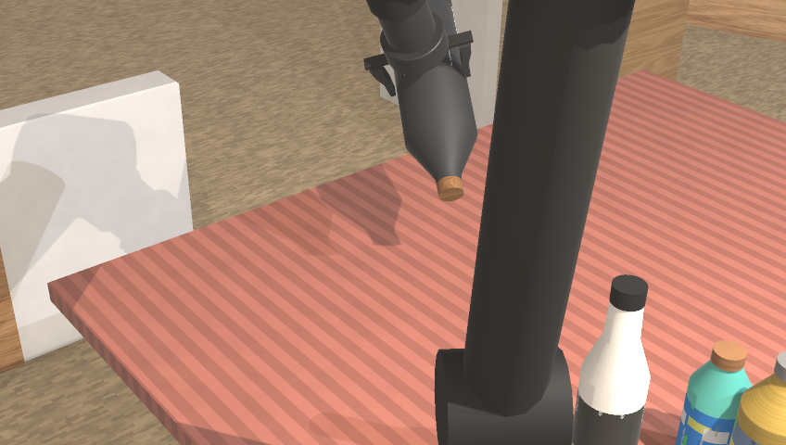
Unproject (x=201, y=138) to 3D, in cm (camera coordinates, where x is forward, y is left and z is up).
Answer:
(316.0, 60.1, 26.3)

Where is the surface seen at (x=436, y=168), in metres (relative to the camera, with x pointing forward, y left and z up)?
(1.170, -0.050, 0.063)

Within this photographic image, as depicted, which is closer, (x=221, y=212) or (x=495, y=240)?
(x=495, y=240)

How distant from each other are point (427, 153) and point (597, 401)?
0.405 m

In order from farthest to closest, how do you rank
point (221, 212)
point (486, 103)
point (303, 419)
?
point (486, 103)
point (221, 212)
point (303, 419)

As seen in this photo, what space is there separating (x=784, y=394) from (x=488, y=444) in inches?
10.82

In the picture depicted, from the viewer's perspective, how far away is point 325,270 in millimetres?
1270

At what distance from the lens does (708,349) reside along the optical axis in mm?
1143

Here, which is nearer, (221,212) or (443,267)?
(443,267)

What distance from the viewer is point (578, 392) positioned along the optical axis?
35.34 inches

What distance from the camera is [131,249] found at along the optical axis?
2.247m

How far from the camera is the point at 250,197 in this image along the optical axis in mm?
2838

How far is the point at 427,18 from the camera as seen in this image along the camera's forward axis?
1.110 meters

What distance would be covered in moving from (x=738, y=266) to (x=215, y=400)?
68.7cm

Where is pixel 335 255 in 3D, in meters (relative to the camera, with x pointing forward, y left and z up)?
(1.300, 0.074, -0.043)

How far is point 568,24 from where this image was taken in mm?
522

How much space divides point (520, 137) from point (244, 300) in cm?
69.1

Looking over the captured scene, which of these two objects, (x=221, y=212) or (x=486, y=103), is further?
(x=486, y=103)

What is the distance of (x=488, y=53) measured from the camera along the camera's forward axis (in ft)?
9.793

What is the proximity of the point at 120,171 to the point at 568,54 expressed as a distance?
5.731 ft

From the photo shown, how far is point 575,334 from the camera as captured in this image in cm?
116.4

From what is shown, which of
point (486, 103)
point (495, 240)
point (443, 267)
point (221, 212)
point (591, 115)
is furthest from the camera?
point (486, 103)

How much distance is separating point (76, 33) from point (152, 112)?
2011 mm
